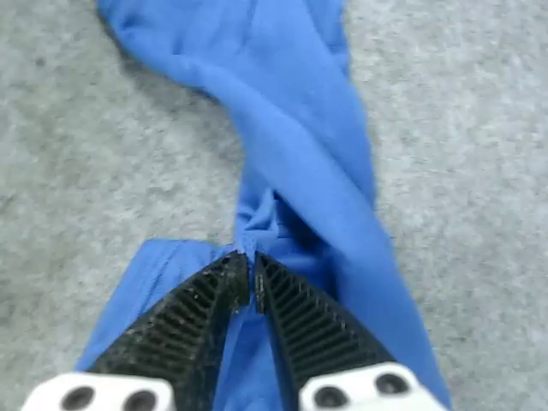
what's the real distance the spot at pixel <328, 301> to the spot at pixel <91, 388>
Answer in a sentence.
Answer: The distance from the spot at pixel <328, 301> to the spot at pixel <91, 388> is 2 inches.
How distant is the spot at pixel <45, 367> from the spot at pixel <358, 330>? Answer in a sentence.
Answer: In the real scene, the spot at pixel <358, 330> and the spot at pixel <45, 367> are separated by 7 inches, point to point.
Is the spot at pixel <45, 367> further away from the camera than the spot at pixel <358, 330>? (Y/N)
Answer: Y
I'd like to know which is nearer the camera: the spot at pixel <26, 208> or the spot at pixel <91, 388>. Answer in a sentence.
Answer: Of the two, the spot at pixel <26, 208> and the spot at pixel <91, 388>, the one nearest the camera is the spot at pixel <91, 388>.
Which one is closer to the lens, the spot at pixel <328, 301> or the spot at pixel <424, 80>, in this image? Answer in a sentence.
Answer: In this photo, of the spot at pixel <328, 301> and the spot at pixel <424, 80>, the one closer to the camera is the spot at pixel <328, 301>.
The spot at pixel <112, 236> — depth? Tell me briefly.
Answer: The depth of the spot at pixel <112, 236> is 8 inches.
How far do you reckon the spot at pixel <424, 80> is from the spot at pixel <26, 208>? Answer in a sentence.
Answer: The direct distance between the spot at pixel <424, 80> and the spot at pixel <26, 208> works out to 8 inches.
